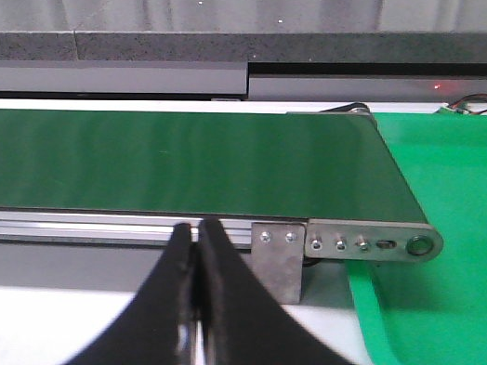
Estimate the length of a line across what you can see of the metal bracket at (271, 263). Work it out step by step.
Real span ≈ 3.1 cm
Edges: (252, 263), (302, 263)
Span in pixels = 302 - 252 = 50 px
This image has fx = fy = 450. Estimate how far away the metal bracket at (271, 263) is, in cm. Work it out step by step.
Depth = focal length × real span / span in pixels = 450 × 3.1 / 50 = 27.9 cm
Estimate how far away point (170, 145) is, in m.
0.36
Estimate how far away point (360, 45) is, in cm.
54.1
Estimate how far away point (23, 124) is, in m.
0.41
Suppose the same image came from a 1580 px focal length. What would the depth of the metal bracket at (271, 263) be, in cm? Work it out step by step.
Depth = focal length × real span / span in pixels = 1580 × 3.1 / 50 = 98.0 cm
